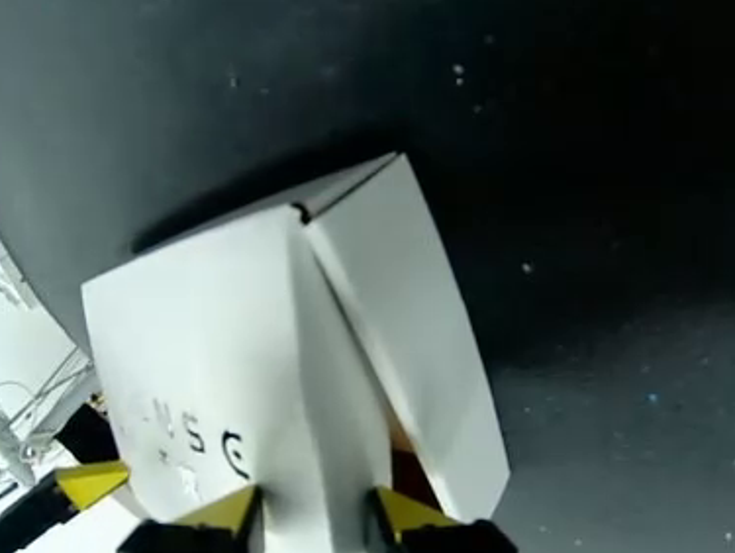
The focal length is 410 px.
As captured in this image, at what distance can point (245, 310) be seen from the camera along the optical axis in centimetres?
9.3

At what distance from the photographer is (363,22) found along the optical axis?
85 mm

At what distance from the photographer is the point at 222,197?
148mm

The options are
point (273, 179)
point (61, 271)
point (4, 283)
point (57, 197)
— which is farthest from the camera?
point (4, 283)

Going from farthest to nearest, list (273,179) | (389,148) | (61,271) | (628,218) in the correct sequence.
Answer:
(61,271)
(273,179)
(389,148)
(628,218)

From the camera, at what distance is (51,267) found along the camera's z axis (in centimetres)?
37.4

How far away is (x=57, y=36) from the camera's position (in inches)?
5.24

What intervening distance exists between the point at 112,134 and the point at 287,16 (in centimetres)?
11.9

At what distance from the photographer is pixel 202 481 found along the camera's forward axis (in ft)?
0.408

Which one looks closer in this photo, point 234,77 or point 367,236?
point 367,236

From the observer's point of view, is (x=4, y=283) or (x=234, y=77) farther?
(x=4, y=283)

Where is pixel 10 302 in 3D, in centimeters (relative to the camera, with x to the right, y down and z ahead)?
(-259.7, 9.8, 217.7)

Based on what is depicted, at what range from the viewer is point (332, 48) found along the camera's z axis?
0.304 feet

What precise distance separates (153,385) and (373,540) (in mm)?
101

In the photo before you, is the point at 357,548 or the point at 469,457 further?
the point at 469,457

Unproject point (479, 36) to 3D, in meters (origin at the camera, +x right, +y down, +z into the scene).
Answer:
(0.025, -0.052, 0.075)

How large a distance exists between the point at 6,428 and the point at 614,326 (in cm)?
198.9

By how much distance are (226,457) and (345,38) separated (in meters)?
0.122

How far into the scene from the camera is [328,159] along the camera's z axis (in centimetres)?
11.5

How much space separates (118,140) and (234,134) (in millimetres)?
80

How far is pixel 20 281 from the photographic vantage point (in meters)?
1.974

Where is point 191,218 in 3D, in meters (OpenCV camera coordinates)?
(-0.076, -0.027, 0.168)
